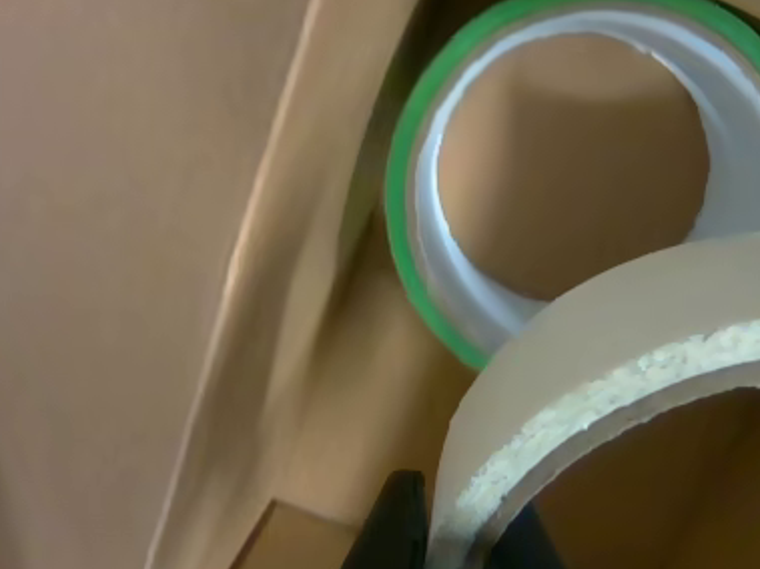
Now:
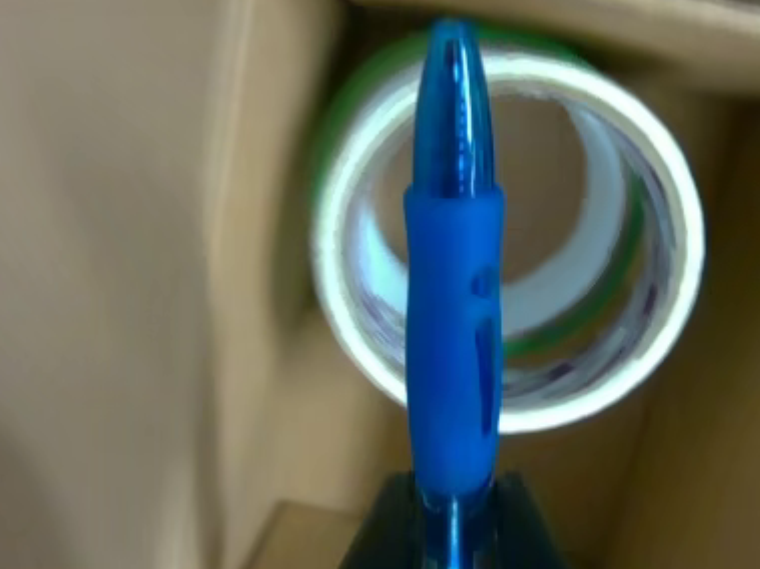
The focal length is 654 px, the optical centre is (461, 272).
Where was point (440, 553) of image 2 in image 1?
moved
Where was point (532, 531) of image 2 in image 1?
on the gripper
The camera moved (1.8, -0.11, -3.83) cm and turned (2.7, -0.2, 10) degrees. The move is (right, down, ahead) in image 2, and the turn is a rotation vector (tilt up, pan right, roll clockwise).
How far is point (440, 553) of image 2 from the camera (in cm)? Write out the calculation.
Match in image 1: it moved, so can't triangulate
Depth by eye ≈ 8.2 cm
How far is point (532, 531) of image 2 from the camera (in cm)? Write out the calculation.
Match in image 1: it moves with the camera, so can't triangulate
Depth by eye ≈ 7.2 cm
